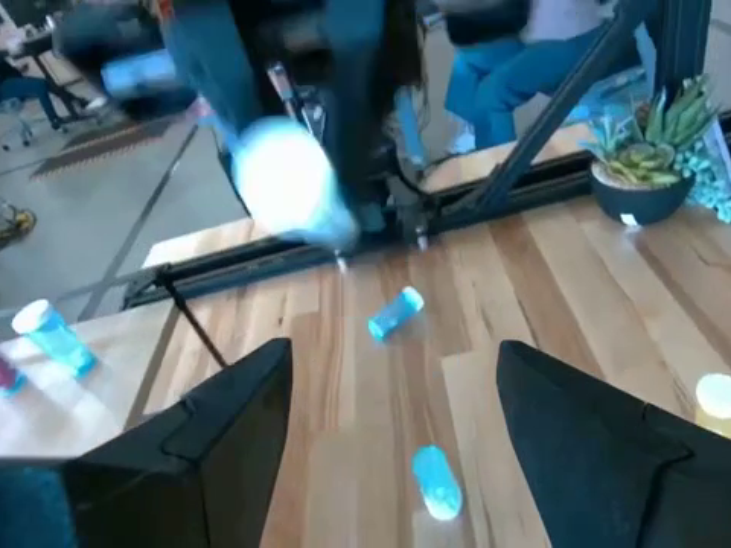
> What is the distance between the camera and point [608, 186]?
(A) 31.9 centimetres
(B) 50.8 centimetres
(B) 50.8 centimetres
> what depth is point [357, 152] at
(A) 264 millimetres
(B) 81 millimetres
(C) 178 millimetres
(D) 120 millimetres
(C) 178 millimetres
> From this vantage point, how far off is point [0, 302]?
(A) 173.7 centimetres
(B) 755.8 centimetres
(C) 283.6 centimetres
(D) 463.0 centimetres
(C) 283.6 centimetres
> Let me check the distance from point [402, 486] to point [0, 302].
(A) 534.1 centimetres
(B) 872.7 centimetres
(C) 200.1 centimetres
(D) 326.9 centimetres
(D) 326.9 centimetres
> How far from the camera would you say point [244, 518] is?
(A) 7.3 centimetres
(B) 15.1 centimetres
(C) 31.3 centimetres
(A) 7.3 centimetres
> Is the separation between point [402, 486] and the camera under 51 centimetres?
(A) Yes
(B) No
(A) Yes
